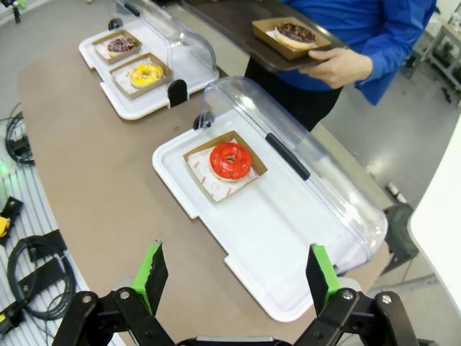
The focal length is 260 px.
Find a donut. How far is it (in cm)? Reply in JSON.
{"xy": [229, 158], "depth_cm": 56.6}
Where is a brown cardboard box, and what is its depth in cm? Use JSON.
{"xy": [168, 73], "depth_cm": 64.8}
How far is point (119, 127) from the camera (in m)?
0.60
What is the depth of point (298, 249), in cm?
51.8
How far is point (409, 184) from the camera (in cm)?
187.9
